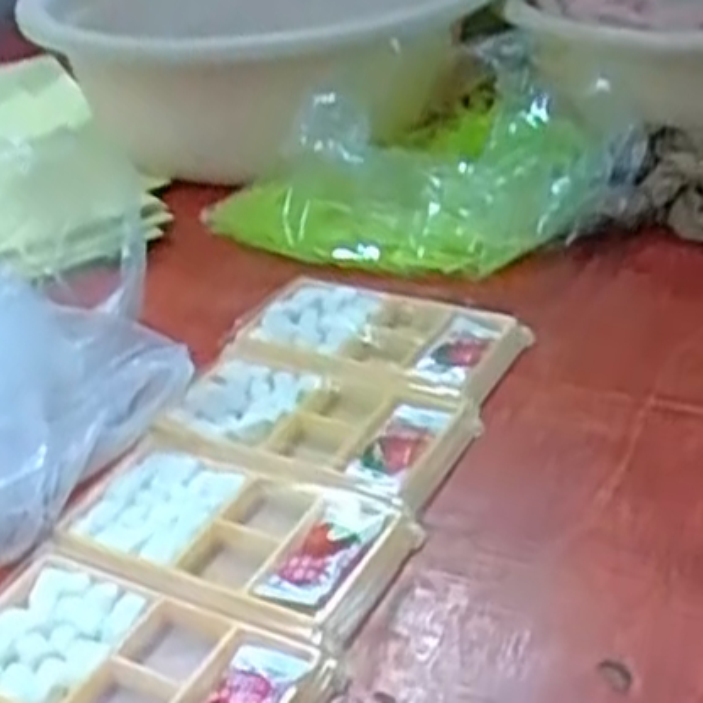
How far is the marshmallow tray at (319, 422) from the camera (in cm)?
54.0
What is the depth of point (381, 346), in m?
0.595
